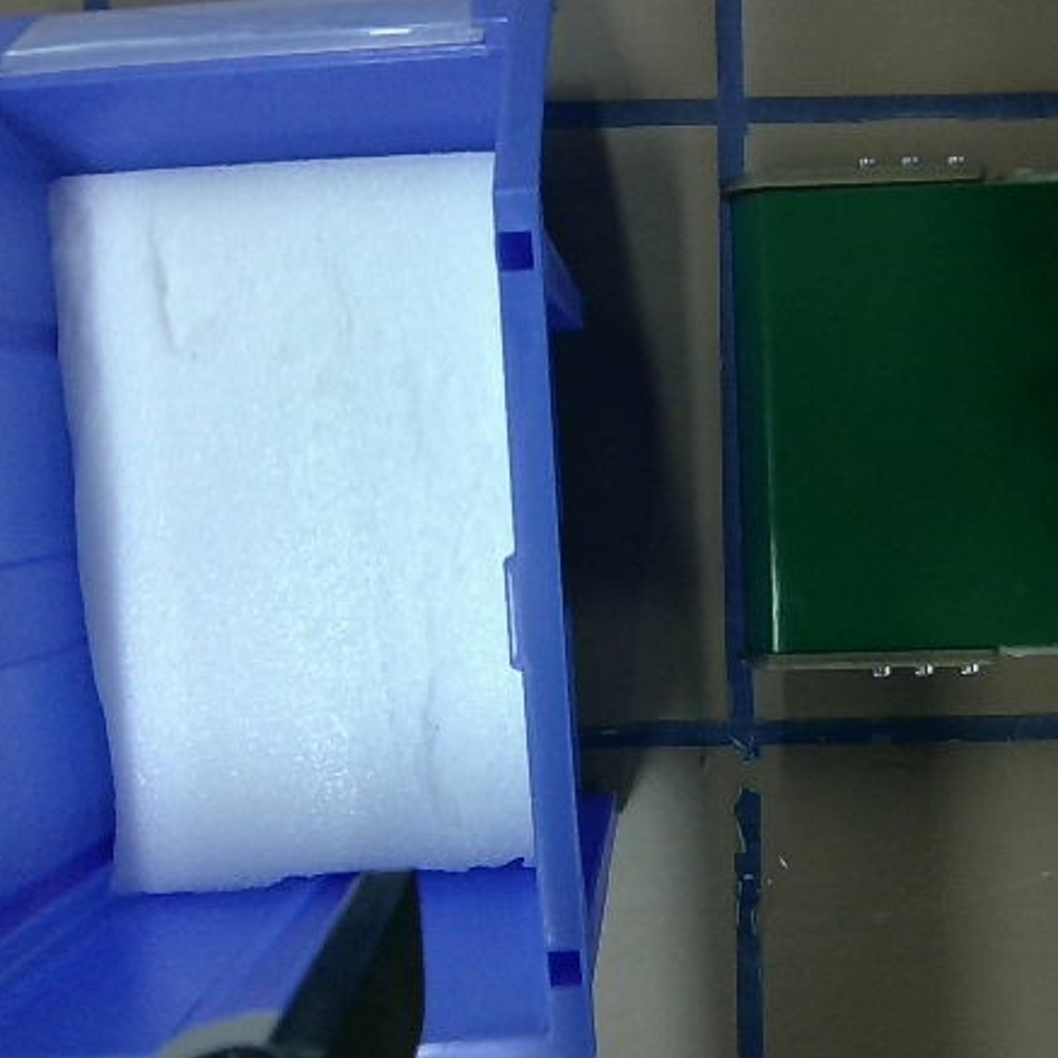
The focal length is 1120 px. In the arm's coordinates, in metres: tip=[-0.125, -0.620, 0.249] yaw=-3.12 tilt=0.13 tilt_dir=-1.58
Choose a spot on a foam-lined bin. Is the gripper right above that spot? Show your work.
Foam-lined bin: at (18, 957)
Where the gripper would land: (703, 651)
Gap right in the picture ≈ -0.218 m
Gap up in the picture ≈ -0.082 m
Picture right, in the arm's axes = (cos(yaw), sin(yaw)) = (cos(-3.12), sin(-3.12)) = (-1.000, -0.022)
Picture up, in the arm's axes = (-sin(yaw), cos(yaw)) = (0.022, -1.000)
Move = gap right × picture right + gap up × picture up = -0.218 × (-1.000, -0.022) + (-0.082) × (0.022, -1.000) = (0.216, 0.087) m
New position = tip + move = (-0.125, -0.620) + (0.216, 0.087) = (0.091, -0.533) m
Length of the move = √(0.216² + 0.087²) = 0.233 m
Lined up (within 0.02 m)? 0.233 ≥ 0.02, so no
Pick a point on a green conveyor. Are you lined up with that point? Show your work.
Green conveyor: at (945, 474)
Where the gripper would land: (703, 651)
Gap right in the picture ≈ 0.075 m
Gap up in the picture ≈ 0.064 m
Picture right, in the arm's axes = (cos(yaw), sin(yaw)) = (cos(-3.12), sin(-3.12)) = (-1.000, -0.022)
Picture up, in the arm's axes = (-sin(yaw), cos(yaw)) = (0.022, -1.000)
Move = gap right × picture right + gap up × picture up = 0.075 × (-1.000, -0.022) + 0.064 × (0.022, -1.000) = (-0.074, -0.066) m
New position = tip + move = (-0.125, -0.620) + (-0.074, -0.066) = (-0.199, -0.686) m
Length of the move = √((-0.074)² + (-0.066)²) = 0.099 m
Lined up (within 0.02 m)? 0.099 ≥ 0.02, so no
